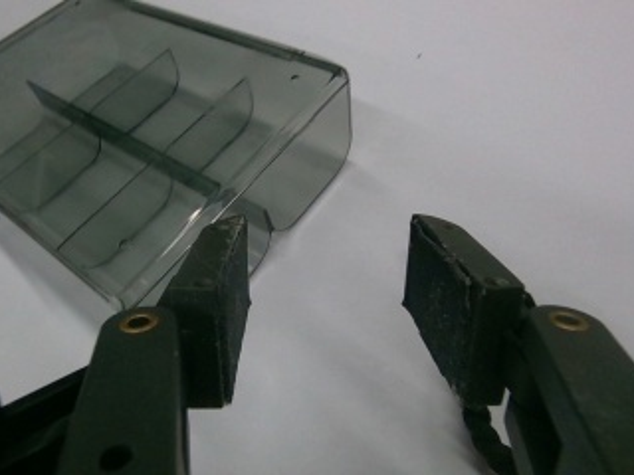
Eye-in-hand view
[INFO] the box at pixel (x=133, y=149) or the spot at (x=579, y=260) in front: The spot at (x=579, y=260).
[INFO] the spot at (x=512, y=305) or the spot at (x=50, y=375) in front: The spot at (x=512, y=305).
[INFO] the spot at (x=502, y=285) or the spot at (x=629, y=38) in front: The spot at (x=502, y=285).
